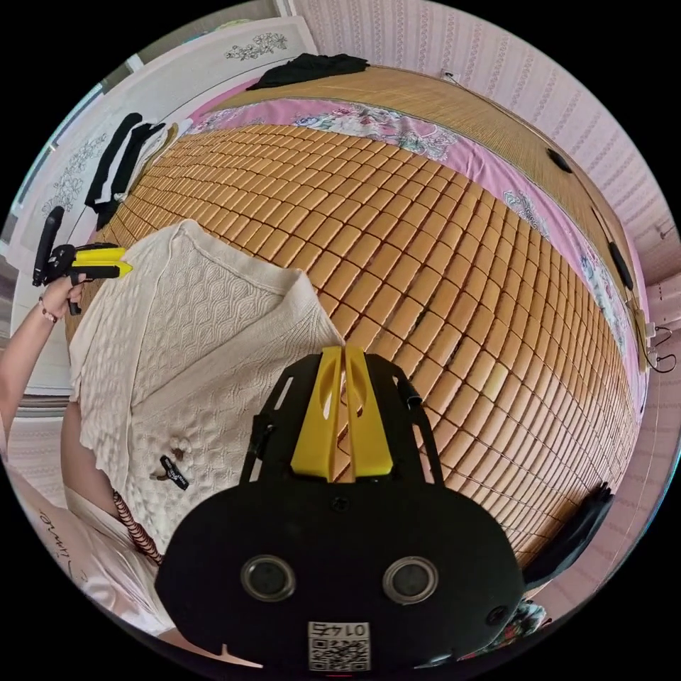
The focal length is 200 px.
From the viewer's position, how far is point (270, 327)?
20.2 centimetres

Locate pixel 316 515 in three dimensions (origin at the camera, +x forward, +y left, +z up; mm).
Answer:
(41, 7, -44)

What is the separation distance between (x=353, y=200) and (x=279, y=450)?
283 mm

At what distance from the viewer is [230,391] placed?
201 mm

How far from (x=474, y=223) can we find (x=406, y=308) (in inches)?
6.92

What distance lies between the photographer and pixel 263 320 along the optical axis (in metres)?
0.204

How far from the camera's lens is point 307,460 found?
6.0 centimetres

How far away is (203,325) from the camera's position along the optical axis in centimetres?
21.2

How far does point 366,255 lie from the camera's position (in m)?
0.209

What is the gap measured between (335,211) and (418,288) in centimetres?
14.3

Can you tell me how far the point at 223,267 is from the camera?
0.218 meters

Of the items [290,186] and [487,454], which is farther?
[290,186]

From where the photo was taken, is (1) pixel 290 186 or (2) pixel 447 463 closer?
(2) pixel 447 463

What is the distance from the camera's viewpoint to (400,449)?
6.3cm

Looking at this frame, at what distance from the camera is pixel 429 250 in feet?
0.674

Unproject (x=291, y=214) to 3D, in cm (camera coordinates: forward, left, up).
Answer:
(22.4, 6.6, 17.6)

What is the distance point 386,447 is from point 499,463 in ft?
0.771

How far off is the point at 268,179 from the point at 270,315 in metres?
0.240

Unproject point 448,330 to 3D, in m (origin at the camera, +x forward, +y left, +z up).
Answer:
(0.195, -0.114, 0.019)

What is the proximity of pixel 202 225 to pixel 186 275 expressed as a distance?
0.308ft
